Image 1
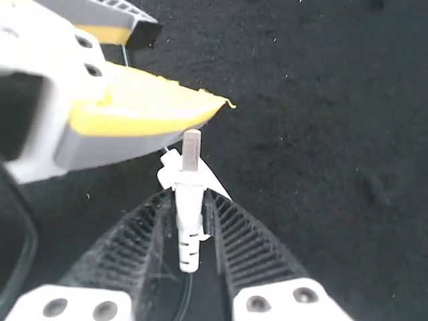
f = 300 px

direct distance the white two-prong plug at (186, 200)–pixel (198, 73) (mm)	120
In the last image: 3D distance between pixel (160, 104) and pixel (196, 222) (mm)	54
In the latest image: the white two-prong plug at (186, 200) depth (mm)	115
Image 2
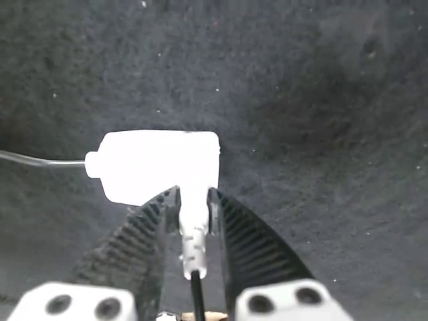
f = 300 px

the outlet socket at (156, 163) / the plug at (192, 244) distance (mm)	36
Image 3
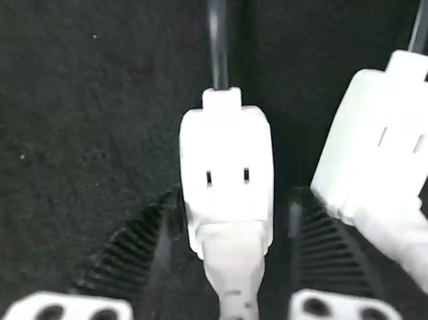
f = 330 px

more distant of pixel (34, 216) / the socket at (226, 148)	pixel (34, 216)
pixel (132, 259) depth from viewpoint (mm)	94
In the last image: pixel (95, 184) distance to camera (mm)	128
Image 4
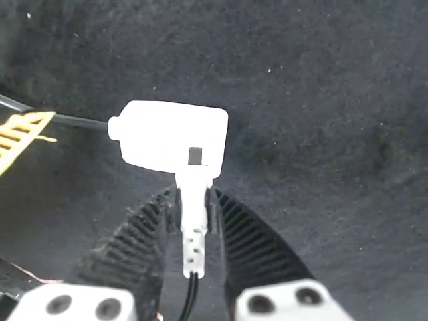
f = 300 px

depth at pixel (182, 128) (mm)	136
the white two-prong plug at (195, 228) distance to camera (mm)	121
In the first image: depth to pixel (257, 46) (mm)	219
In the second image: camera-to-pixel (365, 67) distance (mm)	105
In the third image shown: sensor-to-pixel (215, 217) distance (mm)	119
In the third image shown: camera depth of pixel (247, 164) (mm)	113
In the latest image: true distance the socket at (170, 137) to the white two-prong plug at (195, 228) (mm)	42
